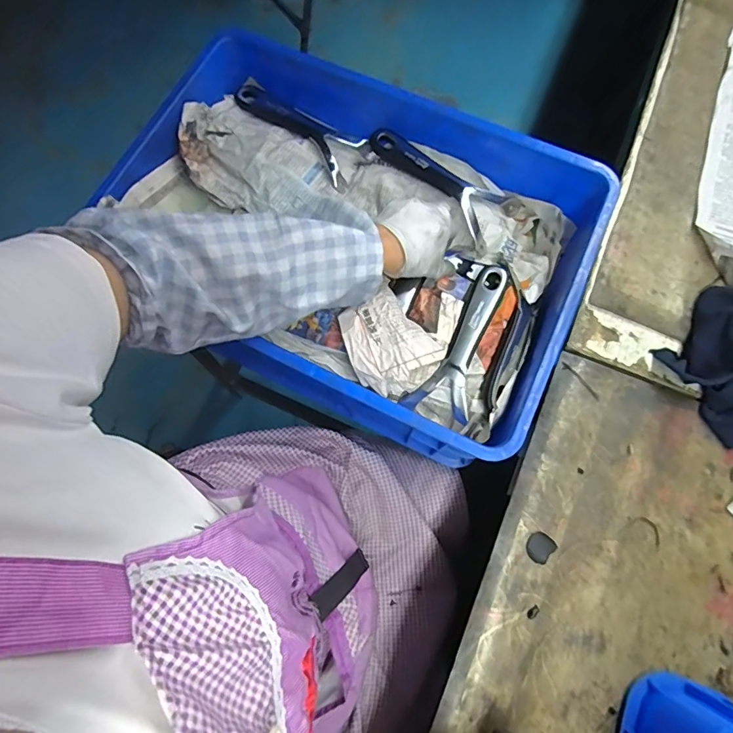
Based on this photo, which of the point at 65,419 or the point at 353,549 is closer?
the point at 65,419

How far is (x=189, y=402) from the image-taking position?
1.218 metres

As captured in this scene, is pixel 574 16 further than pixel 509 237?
Yes

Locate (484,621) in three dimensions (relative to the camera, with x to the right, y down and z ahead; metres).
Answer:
(0.105, 0.227, 0.418)

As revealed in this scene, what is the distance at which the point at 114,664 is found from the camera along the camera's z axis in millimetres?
197

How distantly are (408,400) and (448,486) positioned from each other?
0.177m

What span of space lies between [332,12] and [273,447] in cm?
169.7

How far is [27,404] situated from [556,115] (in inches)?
64.41

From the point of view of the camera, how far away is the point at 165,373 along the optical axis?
118.3 cm

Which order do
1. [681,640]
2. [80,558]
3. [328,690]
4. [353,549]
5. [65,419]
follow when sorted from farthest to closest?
[353,549]
[328,690]
[681,640]
[65,419]
[80,558]

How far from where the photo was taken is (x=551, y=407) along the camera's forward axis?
18.55 inches

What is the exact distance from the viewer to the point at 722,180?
0.538m

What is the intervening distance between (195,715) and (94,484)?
0.365 feet

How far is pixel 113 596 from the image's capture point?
7.78 inches

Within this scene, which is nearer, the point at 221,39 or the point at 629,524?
the point at 629,524

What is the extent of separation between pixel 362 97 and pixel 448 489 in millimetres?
515

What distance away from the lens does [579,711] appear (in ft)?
1.305

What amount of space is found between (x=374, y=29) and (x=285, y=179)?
1407mm

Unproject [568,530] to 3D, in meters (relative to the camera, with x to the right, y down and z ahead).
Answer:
(0.187, 0.152, 0.436)

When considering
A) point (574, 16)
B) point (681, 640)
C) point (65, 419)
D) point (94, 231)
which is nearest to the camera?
point (65, 419)

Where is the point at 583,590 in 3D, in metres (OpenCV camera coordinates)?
(0.195, 0.202, 0.423)

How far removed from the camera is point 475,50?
1606mm

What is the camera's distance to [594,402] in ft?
1.540
